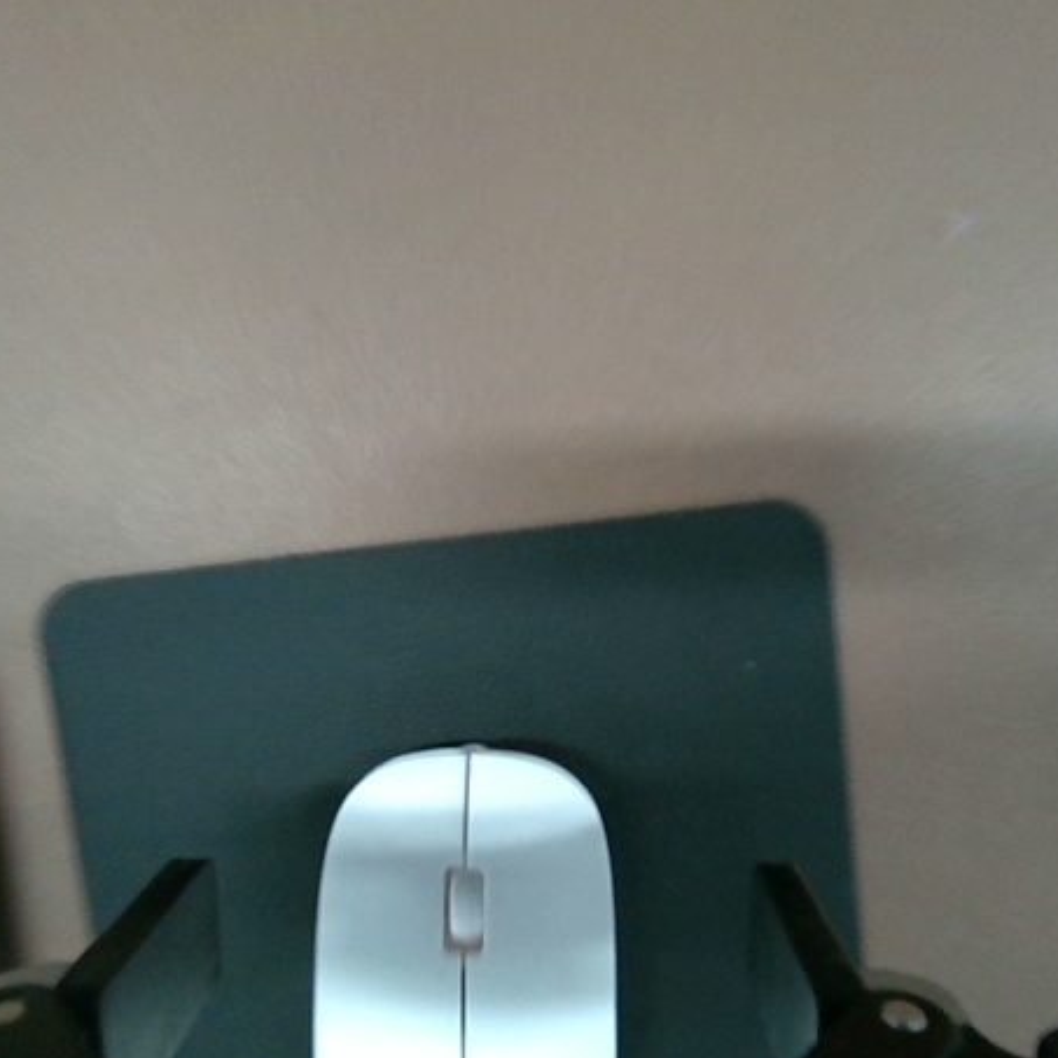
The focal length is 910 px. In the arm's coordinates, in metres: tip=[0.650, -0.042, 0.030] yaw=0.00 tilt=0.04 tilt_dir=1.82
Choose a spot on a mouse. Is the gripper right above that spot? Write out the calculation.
Mouse: pixel (468, 900)
Going straight down, the gripper lands at: (483, 909)
Offset right in the image: about -0.002 m
Offset up in the image: about 0.001 m
Image right, in the arm's axes = (cos(yaw), sin(yaw)) = (cos(0.00), sin(0.00)) = (1.000, 0.000)
Image up, in the arm's axes = (-sin(yaw), cos(yaw)) = (0.000, 1.000)
Move = offset right * image right + offset up * image up = -0.002 * (1.000, 0.000) + 0.001 * (0.000, 1.000) = (-0.002, 0.001) m
New position = tip + move = (0.650, -0.042) + (-0.002, 0.001) = (0.648, -0.041) m
Length of the move = sqrt((-0.002)^2 + 0.001^2) = 0.002 m
Lined up (within 0.02 m)? 0.002 < 0.02, so yes
